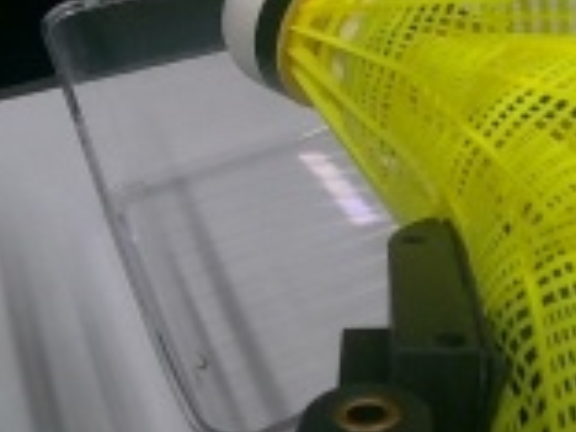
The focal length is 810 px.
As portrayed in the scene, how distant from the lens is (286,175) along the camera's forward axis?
30.4cm

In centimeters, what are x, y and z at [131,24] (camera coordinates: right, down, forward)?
(-4.7, -5.9, 25.6)

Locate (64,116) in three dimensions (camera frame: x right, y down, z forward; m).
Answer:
(-0.087, -0.039, 0.335)

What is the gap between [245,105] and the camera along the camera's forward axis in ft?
1.081

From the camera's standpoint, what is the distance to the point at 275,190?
29.9cm

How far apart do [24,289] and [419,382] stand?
0.733 ft

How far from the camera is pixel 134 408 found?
244mm

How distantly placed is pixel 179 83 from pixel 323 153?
7.0 cm

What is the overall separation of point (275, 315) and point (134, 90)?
12.3 cm

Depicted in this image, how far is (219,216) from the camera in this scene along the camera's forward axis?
11.49 inches

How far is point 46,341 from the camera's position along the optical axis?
262mm

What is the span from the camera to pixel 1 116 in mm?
336

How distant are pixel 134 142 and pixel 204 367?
0.106 metres

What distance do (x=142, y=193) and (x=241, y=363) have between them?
0.271 feet

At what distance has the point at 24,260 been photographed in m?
0.285

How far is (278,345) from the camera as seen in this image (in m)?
0.253

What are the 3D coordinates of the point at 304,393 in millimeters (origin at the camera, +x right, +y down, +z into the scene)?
(6, 53, 241)
